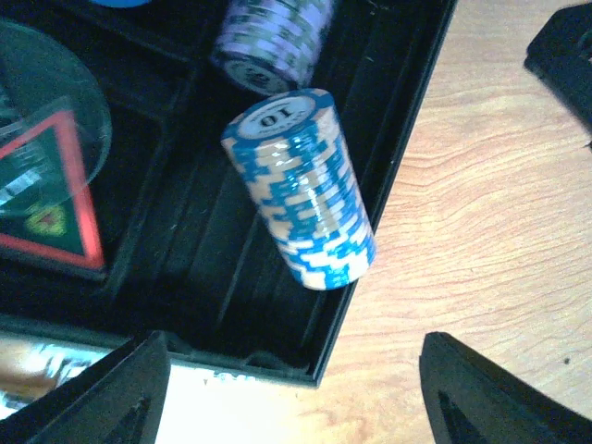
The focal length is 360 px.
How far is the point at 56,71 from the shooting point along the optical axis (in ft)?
0.393

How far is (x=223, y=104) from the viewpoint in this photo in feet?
0.520

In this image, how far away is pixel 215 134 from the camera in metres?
0.159

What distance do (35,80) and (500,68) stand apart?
25.6 centimetres

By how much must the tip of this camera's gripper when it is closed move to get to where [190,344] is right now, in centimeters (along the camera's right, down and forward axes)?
(-4.0, 1.2, 4.2)

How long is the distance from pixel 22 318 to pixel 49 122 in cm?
6.5

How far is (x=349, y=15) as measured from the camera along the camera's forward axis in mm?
178

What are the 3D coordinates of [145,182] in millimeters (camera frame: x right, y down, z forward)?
(-56, -16, 137)

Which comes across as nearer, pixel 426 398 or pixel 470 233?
pixel 426 398

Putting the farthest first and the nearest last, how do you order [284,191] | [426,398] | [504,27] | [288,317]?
[504,27]
[288,317]
[284,191]
[426,398]

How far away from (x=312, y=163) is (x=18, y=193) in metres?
0.103

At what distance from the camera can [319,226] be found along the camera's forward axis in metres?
0.130

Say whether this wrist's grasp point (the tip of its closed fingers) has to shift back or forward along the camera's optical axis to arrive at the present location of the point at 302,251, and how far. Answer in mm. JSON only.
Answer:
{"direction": "forward", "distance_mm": 43}

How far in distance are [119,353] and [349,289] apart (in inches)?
4.44

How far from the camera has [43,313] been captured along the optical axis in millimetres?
118

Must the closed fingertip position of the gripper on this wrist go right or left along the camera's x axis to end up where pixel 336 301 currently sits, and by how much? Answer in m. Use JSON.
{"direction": "right", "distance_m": 0.020}

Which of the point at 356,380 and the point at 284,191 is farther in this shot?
the point at 356,380

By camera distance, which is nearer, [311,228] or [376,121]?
[311,228]

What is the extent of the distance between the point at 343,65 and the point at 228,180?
8.3cm

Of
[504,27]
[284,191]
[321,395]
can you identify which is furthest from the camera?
[504,27]

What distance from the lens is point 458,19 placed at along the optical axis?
0.215m

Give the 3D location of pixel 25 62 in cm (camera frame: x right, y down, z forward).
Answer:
(-8.7, -5.2, 11.6)

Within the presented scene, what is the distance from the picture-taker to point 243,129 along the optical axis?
4.86 inches

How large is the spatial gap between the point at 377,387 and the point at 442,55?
207mm

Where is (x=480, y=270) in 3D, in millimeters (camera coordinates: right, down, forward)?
(132, 33, 252)

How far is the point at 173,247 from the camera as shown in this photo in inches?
6.24

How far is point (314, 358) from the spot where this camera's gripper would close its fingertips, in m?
0.075
